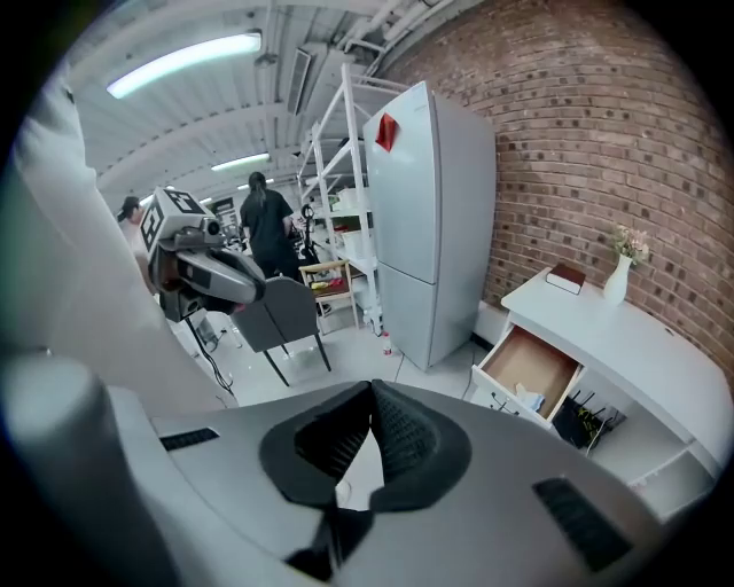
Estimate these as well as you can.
The range from the camera to the drawer at 521,365 is 570 mm.
The range from the camera to the spot at pixel 254,321 is 833 mm.
The range from the camera to the spot at pixel 416,208 is 809 mm.
